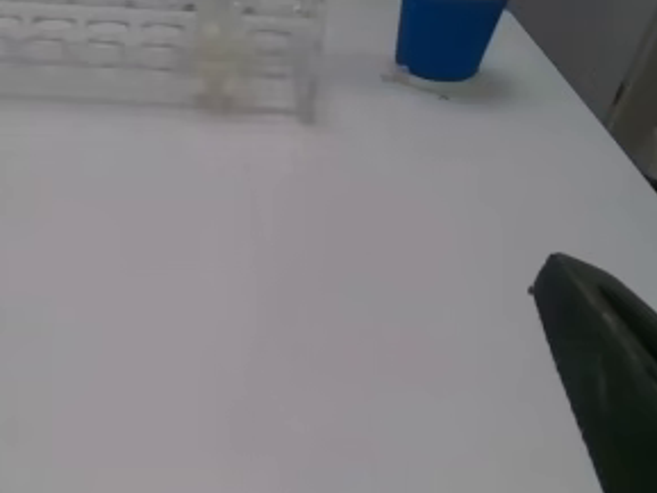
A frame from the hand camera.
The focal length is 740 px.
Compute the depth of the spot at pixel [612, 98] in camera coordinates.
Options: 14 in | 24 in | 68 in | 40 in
68 in
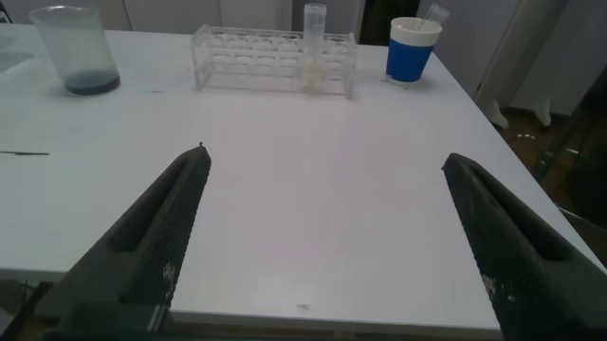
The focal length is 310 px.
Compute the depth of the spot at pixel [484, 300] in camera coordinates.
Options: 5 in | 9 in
9 in
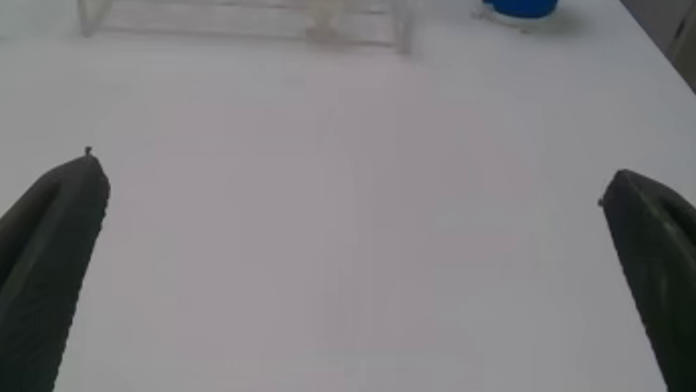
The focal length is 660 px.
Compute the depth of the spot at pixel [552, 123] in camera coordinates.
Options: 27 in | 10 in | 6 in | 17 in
17 in
